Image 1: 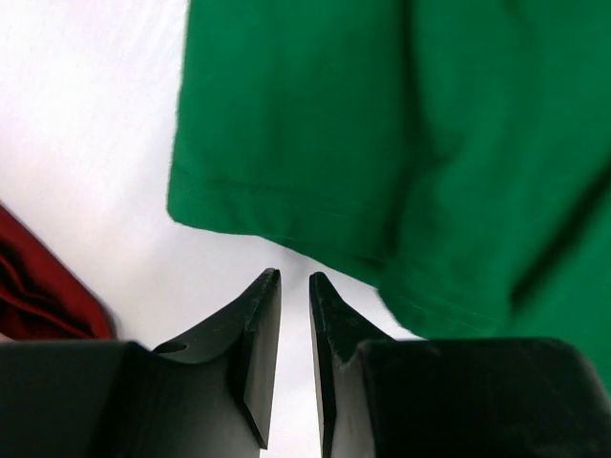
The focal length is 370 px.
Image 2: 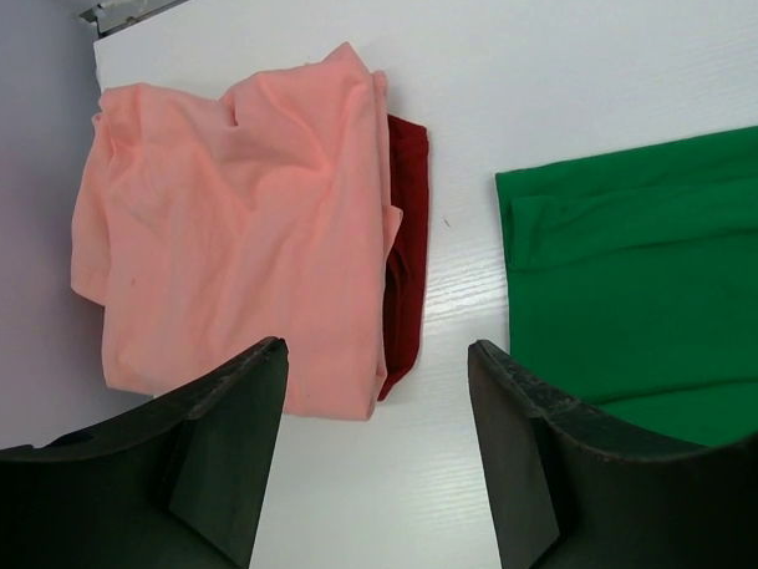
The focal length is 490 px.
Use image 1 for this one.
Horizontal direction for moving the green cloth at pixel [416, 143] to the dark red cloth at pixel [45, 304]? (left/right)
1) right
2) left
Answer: 2
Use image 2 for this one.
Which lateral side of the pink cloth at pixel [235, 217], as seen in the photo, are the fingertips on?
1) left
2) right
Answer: 2
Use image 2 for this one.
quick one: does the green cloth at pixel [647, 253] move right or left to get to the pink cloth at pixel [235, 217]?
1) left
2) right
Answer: 1
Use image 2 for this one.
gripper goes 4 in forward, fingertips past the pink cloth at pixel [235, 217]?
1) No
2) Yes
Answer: 1
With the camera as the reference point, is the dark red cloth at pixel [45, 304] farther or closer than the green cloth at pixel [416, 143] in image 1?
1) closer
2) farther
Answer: 2
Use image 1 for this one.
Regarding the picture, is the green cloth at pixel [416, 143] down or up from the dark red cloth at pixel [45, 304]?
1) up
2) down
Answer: 1
